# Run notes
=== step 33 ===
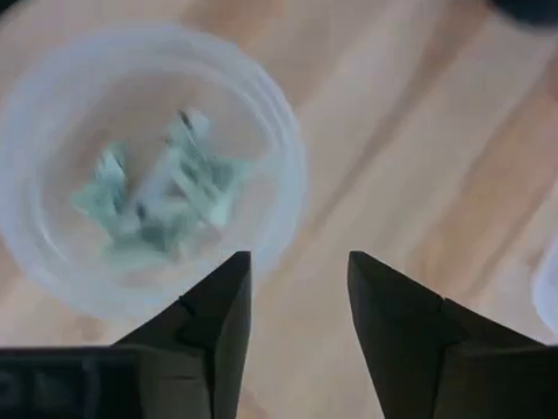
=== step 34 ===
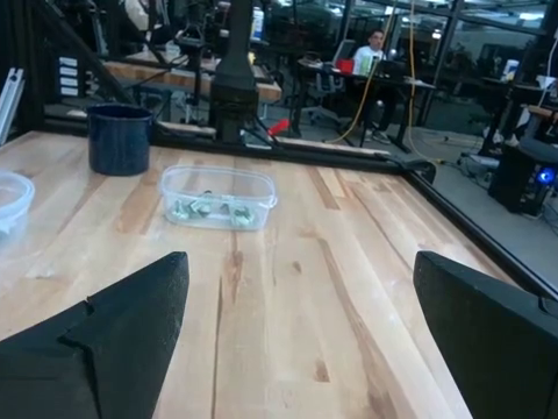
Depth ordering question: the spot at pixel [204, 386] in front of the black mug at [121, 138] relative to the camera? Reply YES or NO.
YES
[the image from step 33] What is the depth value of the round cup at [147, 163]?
17.9 centimeters
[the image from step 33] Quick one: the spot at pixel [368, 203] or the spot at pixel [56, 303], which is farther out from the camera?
The spot at pixel [368, 203]
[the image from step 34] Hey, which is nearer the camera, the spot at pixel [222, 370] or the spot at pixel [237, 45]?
The spot at pixel [222, 370]
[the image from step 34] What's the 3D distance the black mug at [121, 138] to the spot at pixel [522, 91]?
374.3 centimeters
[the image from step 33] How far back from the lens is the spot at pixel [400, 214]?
19.6 centimeters
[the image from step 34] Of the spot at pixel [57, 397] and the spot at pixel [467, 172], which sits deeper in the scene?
The spot at pixel [467, 172]
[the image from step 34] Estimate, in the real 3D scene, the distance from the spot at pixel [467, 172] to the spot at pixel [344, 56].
166.3 centimeters
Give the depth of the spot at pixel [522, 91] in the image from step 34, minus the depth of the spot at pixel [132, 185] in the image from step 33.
312.9 centimeters
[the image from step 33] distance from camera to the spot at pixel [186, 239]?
17.7 centimeters
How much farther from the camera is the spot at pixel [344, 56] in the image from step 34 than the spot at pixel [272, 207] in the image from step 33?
330.5 centimeters
